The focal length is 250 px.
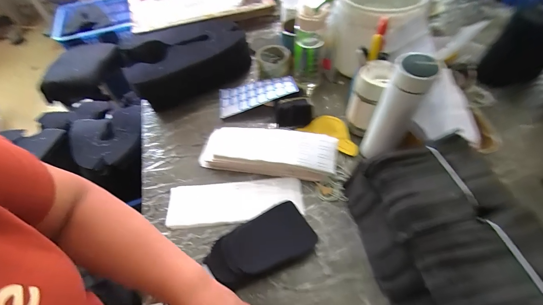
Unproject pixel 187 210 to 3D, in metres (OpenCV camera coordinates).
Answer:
(-0.168, 0.116, 0.495)

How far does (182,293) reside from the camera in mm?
306

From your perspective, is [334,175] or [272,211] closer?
[272,211]

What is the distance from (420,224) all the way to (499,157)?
0.373 meters

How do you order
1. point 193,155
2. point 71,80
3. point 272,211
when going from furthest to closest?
point 71,80 → point 193,155 → point 272,211

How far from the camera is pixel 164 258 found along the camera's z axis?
321mm

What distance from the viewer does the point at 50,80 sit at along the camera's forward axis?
109.6 cm

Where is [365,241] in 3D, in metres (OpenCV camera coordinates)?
(0.164, 0.156, 0.433)

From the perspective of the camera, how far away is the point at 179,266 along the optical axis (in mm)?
320

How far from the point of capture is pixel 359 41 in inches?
23.74

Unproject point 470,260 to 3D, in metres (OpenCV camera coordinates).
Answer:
(0.211, 0.115, 0.262)

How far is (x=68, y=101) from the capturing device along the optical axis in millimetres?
1121

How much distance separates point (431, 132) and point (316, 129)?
0.241 m

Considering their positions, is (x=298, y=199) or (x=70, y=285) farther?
(x=298, y=199)

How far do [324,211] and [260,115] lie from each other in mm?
284

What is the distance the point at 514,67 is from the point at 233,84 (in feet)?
2.331

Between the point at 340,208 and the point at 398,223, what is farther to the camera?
the point at 340,208

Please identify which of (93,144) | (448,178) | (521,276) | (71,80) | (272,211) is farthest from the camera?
(71,80)

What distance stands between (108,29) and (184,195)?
122.6cm

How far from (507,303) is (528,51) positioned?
0.634m

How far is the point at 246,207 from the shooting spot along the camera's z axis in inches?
19.47

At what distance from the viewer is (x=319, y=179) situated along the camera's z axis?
1.697 ft

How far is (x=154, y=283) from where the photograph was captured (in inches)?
12.10
